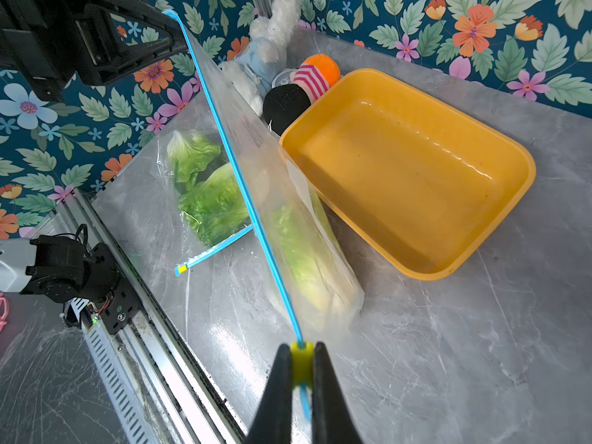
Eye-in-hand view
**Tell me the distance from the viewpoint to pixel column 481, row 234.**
Pixel column 481, row 234 sits about 33.1 cm away.

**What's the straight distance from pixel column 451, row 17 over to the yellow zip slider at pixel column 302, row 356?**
Looks like 59.2 cm.

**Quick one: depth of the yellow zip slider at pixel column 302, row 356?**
Around 8.8 cm.

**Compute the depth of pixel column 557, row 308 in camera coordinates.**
33.2 cm from the camera.

